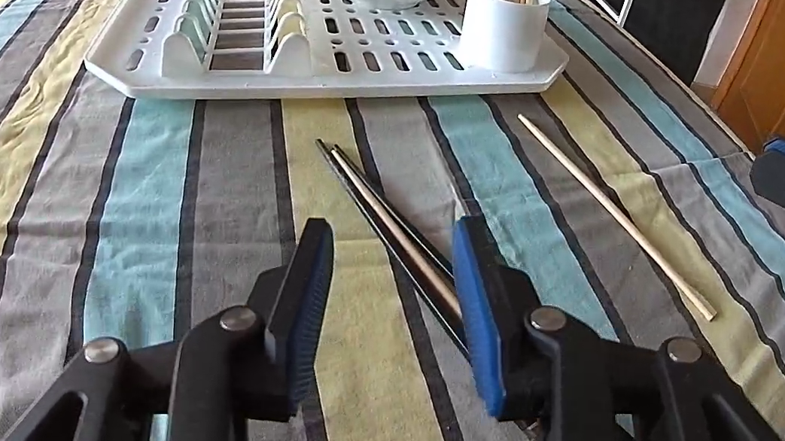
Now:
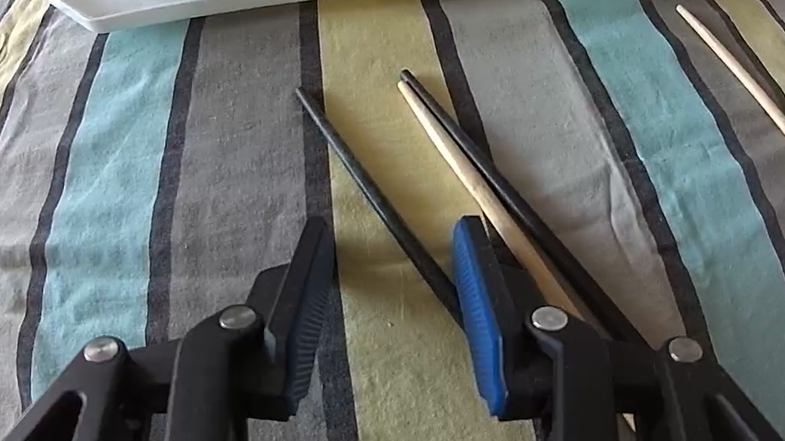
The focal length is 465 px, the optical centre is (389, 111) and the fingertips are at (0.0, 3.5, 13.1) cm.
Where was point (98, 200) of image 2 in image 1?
[140, 199]
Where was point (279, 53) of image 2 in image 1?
[258, 128]
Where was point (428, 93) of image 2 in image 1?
[349, 158]
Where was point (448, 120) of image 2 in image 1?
[359, 173]
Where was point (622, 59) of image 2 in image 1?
[472, 145]
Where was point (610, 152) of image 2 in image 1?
[456, 194]
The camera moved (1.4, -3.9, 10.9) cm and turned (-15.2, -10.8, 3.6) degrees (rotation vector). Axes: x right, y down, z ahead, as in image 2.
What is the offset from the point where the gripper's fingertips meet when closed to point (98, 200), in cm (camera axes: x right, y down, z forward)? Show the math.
Same point in image 1: (140, 199)
Lens distortion: large, but it has little effect on this depth
Without the rotation = (140, 199) rotated by (15.2, 10.8, -3.6) degrees = (249, 84)
Shift in x = 249 - 98 = 151 px
Pixels from centre = 249 - 389 = -140 px
Depth = (focal length × move right - pixels from centre × move ahead) / shift = (465 × 1.4 - (-140) × 10.9) / 151 = (651 - (-1526)) / 151 = 2177 / 151 = 14.4 cm
Right of the camera ≈ -10.7 cm
Down from the camera ≈ 3.3 cm
From the fingertips = (right, down, depth) - fingertips = (-10.7, 3.3, 14.4) - (0.0, 3.5, 13.1) = (-10.7, -0.2, 1.3) cm
Between the fingers? no
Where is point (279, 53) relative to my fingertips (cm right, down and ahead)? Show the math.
Same point in image 1: (258, 128)
Lens distortion: small
Without the rotation = (258, 128) rotated by (15.2, 10.8, -3.6) degrees = (345, 10)
Shift in x = 345 - 279 = 66 px
Pixels from centre = 345 - 389 = -44 px
Depth = (focal length × move right - pixels from centre × move ahead) / shift = (465 × 1.4 - (-44) × 10.9) / 66 = (651 - (-479.6)) / 66 = 1130.6 / 66 = 17.1 cm
Right of the camera = (x - centre x) × depth / focal length = (279 - 389) × 17.1 / 465 = -4.0 cm
Down from the camera = (y - centre y) × depth / focal length = (53 - 111) × 17.1 / 465 = -2.1 cm
From the fingertips = (right, down, depth) - fingertips = (-4.0, -2.1, 17.1) - (0.0, 3.5, 13.1) = (-4.0, -5.6, 4.0) cm
Between the fingers? no
